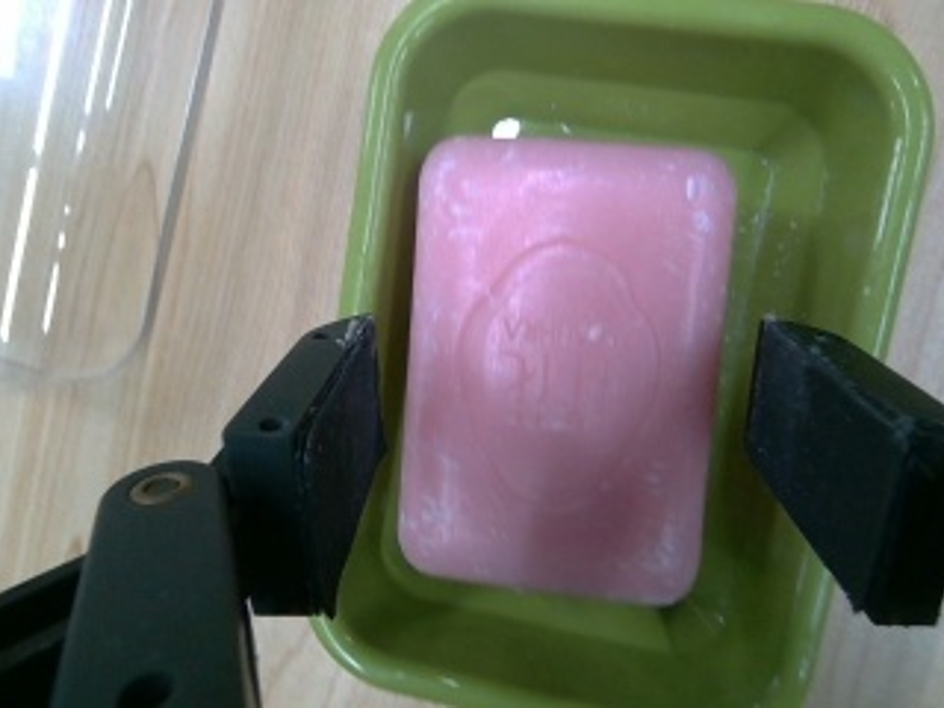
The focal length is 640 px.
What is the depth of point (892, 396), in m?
0.071
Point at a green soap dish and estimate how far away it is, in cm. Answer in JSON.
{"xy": [768, 81], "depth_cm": 11.0}
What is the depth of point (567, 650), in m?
0.125
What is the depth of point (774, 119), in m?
0.116
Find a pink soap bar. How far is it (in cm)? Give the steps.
Pixel: (573, 243)
Edges: (549, 587), (581, 143)
Apparent size = √((581 − 549)² + (587 − 143)²) = 445 px
Real size ≈ 6.3 cm
Distance = focal length × real size ÷ apparent size = 640 × 6.3 ÷ 445 = 9.1 cm
